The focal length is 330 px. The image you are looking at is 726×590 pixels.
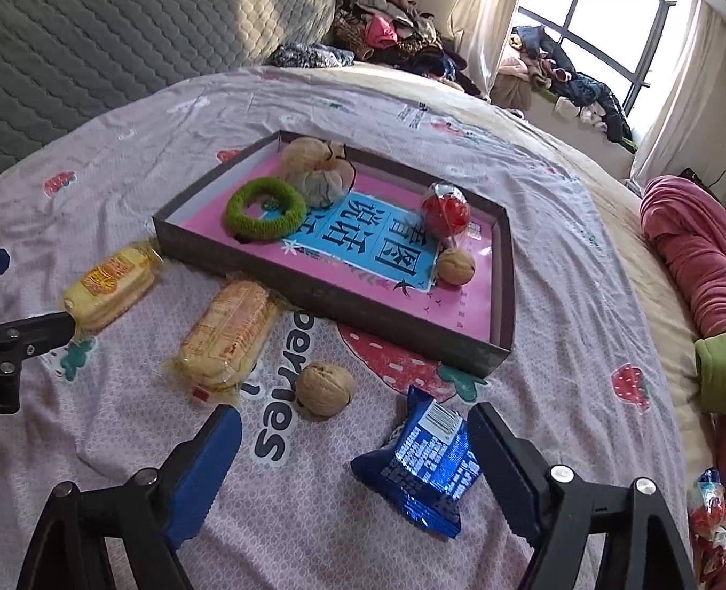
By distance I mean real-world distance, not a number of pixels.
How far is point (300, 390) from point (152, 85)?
2.775 feet

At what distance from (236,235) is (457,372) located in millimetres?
217

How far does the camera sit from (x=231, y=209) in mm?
270

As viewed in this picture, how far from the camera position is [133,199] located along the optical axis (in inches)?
10.89

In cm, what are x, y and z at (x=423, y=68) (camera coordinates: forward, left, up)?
(146.4, -33.4, 125.1)

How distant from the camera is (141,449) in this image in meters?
0.132

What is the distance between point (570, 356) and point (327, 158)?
1.031 ft

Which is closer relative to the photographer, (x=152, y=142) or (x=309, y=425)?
(x=309, y=425)

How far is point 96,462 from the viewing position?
11.6 cm

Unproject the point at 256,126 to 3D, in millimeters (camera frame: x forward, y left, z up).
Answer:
(437, 160, 261)

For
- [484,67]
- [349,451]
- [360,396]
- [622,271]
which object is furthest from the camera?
[484,67]

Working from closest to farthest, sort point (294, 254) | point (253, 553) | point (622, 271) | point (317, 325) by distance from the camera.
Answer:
point (253, 553), point (317, 325), point (294, 254), point (622, 271)

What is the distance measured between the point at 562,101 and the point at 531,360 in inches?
107.37

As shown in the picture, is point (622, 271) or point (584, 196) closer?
point (622, 271)

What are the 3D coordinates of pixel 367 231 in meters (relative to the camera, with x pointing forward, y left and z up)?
(0.312, -0.004, 0.061)

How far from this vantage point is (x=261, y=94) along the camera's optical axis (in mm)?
551

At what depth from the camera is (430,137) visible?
0.527 meters

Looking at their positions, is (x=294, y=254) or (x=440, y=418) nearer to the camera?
(x=440, y=418)

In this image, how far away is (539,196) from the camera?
0.499 m

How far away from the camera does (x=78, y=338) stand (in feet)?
0.530

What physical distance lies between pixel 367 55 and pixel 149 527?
6.000ft

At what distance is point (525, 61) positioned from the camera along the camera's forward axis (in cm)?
183.7

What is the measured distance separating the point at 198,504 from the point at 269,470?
3.52 inches
